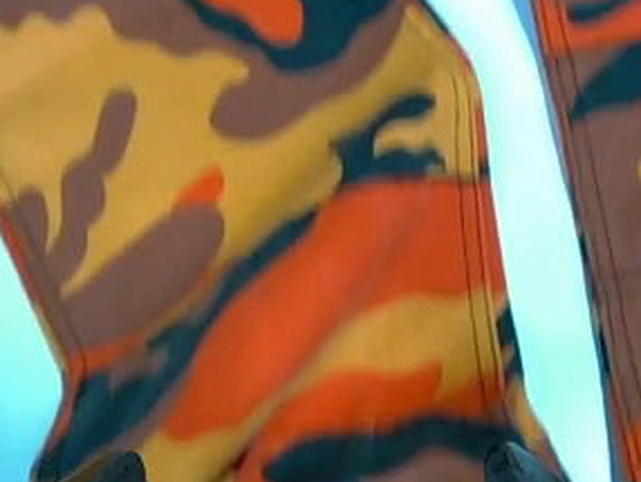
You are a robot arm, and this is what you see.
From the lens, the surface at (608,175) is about 34.8 centimeters away.
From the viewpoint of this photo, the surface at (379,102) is 36.1 centimeters away.
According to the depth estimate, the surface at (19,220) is 36.4 centimeters from the camera.
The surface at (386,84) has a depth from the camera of 36.6 centimeters.
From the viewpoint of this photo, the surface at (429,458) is 32.2 centimeters away.
